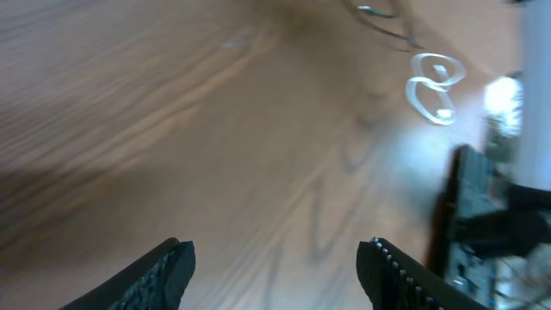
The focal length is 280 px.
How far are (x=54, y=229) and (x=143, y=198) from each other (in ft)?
0.245

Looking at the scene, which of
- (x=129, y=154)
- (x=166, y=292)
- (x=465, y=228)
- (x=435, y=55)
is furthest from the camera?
(x=435, y=55)

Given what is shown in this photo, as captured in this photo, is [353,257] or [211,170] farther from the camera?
[353,257]

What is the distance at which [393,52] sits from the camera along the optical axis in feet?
1.975

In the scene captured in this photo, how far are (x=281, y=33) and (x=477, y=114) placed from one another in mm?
488

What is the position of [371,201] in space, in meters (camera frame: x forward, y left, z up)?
(0.398, -0.134, -0.066)

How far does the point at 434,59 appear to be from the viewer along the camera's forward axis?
66.1cm

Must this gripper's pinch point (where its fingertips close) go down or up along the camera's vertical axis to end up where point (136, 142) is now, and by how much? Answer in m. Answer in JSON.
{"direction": "up", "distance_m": 0.048}

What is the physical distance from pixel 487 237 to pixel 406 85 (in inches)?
12.50

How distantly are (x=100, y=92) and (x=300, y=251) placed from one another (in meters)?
0.290

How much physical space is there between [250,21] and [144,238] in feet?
1.210

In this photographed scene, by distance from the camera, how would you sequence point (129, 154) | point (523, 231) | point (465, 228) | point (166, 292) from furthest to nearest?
point (465, 228)
point (523, 231)
point (129, 154)
point (166, 292)

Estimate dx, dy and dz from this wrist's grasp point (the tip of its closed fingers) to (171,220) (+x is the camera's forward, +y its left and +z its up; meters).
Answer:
(0.189, 0.107, -0.033)

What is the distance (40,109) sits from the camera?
0.919ft

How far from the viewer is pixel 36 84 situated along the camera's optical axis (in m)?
0.289

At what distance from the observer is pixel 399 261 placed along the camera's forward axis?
0.074 m

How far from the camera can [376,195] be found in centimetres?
40.7

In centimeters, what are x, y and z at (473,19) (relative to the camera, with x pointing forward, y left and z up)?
(68.0, -48.2, 33.4)

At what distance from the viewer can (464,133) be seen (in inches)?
22.54

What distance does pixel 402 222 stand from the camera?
1.326 ft

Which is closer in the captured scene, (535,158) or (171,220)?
(171,220)

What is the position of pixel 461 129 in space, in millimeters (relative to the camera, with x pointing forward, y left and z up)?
(576, -383, 53)

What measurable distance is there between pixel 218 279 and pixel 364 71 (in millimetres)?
437

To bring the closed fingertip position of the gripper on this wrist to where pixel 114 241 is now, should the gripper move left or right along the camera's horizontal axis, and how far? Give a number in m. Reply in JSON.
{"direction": "left", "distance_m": 0.149}

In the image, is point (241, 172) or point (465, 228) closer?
point (241, 172)

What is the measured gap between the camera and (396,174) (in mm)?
442

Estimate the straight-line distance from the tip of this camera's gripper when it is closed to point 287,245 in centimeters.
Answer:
23.6
